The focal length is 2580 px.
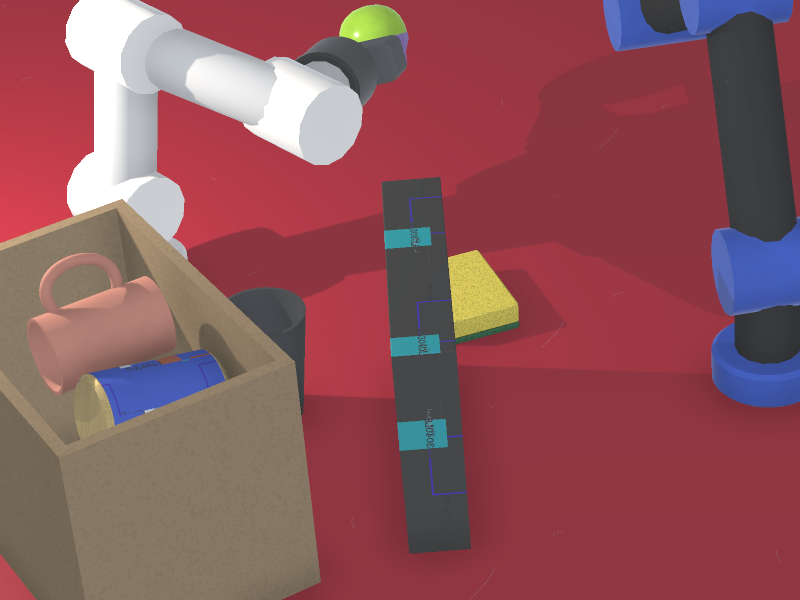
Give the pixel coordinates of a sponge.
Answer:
(479, 299)

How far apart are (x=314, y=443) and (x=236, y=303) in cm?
14.1

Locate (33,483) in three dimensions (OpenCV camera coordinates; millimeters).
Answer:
(-282, 141, 1985)

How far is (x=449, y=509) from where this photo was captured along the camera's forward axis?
209.5 centimetres

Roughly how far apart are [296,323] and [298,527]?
0.752 ft

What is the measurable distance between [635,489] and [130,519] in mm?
453

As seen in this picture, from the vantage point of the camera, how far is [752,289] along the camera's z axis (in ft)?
7.170

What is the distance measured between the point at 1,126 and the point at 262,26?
13.06 inches

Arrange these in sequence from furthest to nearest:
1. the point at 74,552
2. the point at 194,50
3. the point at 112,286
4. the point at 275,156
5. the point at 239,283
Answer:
the point at 275,156 → the point at 239,283 → the point at 194,50 → the point at 112,286 → the point at 74,552

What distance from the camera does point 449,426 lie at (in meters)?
2.048

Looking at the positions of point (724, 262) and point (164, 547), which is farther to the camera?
point (724, 262)

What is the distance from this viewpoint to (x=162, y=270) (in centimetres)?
213.5

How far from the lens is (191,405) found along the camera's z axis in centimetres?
194.1

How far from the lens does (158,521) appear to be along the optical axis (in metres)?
1.976

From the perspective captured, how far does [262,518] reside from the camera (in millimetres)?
2032

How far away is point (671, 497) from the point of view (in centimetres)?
215.6

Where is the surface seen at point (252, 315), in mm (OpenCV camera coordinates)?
(-130, 14, 2278)

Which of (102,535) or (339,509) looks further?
(339,509)

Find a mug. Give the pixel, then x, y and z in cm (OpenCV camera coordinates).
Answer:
(98, 326), at (-24.0, 2.1, 205.3)
